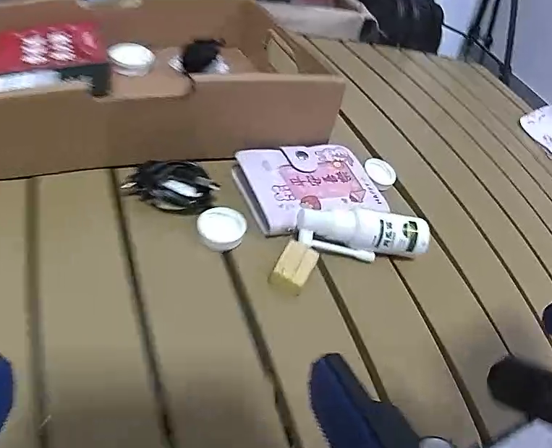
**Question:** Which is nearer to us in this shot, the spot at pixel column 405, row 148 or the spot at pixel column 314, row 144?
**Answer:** The spot at pixel column 314, row 144.

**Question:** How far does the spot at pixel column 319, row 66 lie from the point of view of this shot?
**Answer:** About 359 millimeters.

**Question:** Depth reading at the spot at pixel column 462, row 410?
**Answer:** About 237 millimeters.

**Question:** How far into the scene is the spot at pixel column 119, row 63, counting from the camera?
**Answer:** About 382 millimeters.

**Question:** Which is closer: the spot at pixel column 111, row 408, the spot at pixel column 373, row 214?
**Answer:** The spot at pixel column 111, row 408.

